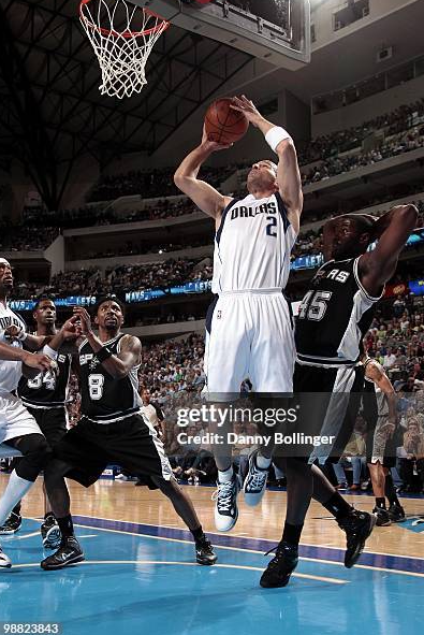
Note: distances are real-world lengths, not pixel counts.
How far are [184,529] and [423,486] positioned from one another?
472 centimetres

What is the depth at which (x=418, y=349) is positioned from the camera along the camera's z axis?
14824 mm

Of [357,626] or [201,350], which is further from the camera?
[201,350]

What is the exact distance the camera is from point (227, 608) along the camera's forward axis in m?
3.70

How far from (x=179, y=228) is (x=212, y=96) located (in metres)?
6.63

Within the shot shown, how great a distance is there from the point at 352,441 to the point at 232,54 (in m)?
24.6

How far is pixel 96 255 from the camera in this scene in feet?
118

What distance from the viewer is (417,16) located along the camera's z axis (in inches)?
944

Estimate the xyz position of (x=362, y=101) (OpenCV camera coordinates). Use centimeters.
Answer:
(660, -948, 2916)

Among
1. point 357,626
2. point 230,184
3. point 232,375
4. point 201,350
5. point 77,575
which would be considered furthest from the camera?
point 230,184

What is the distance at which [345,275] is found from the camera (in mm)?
4250

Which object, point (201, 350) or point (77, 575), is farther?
point (201, 350)

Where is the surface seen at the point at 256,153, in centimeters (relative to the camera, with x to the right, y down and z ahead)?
(218, -814, 3290)

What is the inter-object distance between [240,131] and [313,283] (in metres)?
1.12

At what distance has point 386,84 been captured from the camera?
28280mm

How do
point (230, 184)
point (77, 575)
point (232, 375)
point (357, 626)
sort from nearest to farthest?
point (357, 626)
point (232, 375)
point (77, 575)
point (230, 184)

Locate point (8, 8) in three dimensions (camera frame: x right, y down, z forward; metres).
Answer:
(-8.16, -12.37, 26.57)

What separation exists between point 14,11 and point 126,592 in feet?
92.3

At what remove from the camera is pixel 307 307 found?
4.33 m

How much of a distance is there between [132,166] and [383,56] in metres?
15.9

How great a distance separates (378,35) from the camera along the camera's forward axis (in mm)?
25530

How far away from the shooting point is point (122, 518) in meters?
8.15

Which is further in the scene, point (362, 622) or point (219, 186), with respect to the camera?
point (219, 186)
